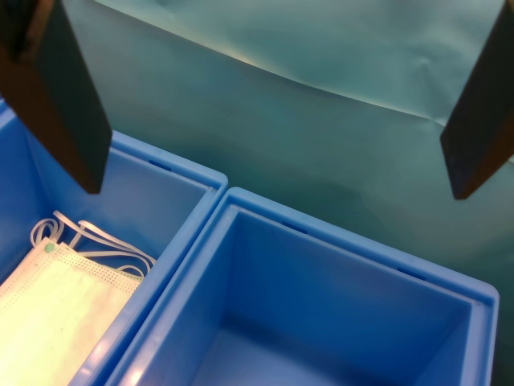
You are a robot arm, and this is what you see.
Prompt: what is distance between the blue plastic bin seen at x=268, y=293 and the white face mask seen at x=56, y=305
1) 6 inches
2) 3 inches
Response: 1

